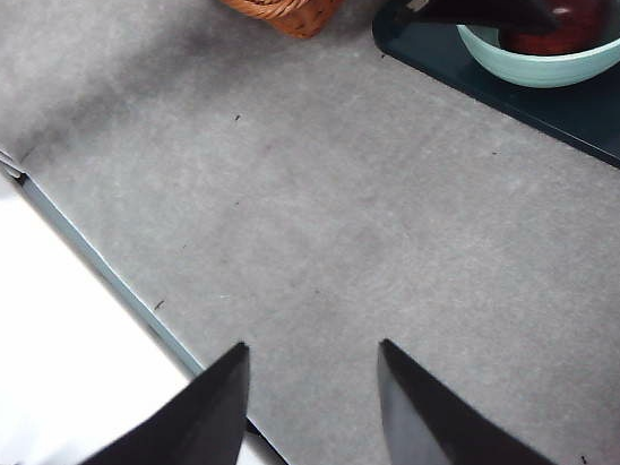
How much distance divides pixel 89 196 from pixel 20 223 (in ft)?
0.225

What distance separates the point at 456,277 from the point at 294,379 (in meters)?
0.115

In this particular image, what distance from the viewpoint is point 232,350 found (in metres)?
0.117

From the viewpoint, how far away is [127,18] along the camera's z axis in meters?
0.502

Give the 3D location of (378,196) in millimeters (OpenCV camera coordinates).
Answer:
(46, -24, 341)

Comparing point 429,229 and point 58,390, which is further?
point 58,390

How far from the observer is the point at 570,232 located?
29.3 cm

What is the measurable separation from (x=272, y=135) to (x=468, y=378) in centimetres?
22.2

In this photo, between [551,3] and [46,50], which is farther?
[46,50]

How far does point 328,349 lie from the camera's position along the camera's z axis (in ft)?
1.021

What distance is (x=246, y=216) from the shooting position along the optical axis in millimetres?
368

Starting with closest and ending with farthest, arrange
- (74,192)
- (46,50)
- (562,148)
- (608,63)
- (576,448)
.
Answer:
(576,448) < (608,63) < (562,148) < (74,192) < (46,50)

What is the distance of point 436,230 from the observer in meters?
0.319

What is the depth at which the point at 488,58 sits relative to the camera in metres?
0.301

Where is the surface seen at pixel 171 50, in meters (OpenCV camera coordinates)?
(-0.125, -0.165, 0.464)

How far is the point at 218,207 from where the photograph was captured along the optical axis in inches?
14.92

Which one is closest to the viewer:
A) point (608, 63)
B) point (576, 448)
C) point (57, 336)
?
point (576, 448)

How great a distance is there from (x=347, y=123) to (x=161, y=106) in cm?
17.2

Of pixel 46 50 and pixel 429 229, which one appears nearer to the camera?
pixel 429 229

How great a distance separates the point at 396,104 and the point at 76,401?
30.4cm

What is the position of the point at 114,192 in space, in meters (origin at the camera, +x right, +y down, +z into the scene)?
(-0.159, -0.032, 0.418)

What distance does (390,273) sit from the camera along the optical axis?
317 mm

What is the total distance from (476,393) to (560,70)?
0.602 ft
